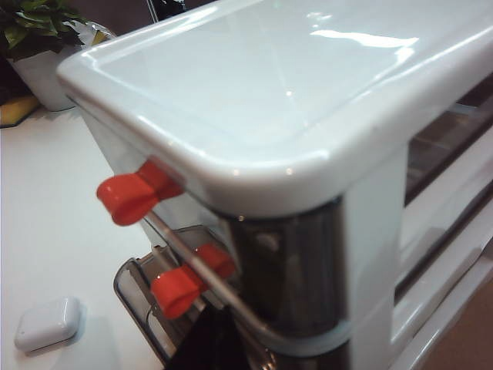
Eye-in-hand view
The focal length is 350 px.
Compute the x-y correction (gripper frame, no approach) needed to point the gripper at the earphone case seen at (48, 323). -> left: 18.2 centimetres; down: 19.8 centimetres
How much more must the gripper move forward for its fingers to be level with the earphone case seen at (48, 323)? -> 14.4 centimetres
